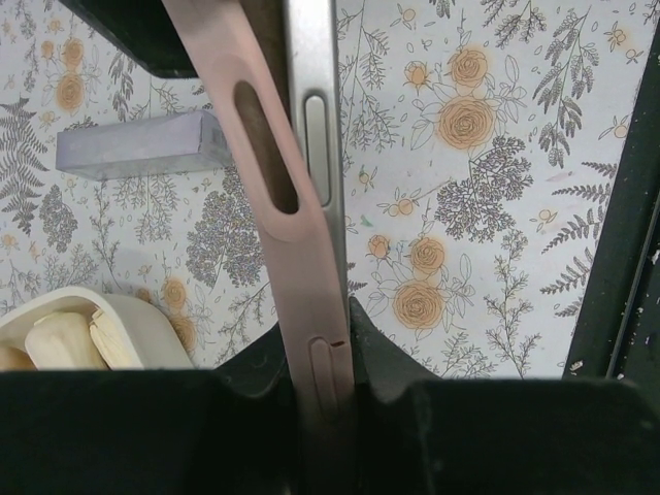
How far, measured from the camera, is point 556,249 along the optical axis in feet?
0.957

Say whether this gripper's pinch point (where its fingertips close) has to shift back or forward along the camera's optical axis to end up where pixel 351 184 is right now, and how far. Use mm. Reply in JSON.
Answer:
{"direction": "forward", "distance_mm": 188}

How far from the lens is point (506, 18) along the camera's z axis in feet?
0.963

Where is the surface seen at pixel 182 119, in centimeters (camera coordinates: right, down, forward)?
(-12.4, -11.0, 33.2)

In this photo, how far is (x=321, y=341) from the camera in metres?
0.071

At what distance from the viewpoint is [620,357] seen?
0.930 ft

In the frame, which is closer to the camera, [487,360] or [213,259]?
[487,360]

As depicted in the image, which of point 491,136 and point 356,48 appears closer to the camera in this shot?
point 491,136

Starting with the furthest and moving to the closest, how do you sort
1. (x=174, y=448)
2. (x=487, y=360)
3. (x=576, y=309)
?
1. (x=487, y=360)
2. (x=576, y=309)
3. (x=174, y=448)

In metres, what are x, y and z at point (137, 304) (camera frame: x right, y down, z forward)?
(-0.179, 0.049, 0.370)

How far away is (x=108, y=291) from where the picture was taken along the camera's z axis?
1.403 feet

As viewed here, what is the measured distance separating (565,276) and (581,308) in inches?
1.01

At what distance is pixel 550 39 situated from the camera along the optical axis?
11.25 inches

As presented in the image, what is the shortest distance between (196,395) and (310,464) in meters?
0.054

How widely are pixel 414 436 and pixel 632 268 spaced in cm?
31.4

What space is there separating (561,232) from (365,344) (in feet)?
0.836

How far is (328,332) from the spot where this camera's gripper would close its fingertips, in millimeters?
79

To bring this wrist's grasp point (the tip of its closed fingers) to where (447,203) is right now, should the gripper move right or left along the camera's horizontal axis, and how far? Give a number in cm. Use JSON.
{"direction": "right", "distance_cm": 9.2}

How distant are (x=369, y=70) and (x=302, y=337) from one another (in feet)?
1.005

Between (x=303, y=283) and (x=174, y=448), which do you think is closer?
(x=174, y=448)

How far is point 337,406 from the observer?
0.245 ft

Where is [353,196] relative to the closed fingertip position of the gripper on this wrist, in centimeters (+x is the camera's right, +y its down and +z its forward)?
(2.0, -6.5, 18.8)

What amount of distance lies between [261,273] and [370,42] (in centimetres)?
21.8

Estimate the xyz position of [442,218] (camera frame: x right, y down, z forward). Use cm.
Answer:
(8.7, -2.6, 31.6)

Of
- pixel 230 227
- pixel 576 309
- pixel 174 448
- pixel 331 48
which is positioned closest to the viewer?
pixel 174 448

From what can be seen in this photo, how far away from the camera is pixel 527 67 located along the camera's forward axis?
29.1 cm

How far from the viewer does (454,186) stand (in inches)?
12.27
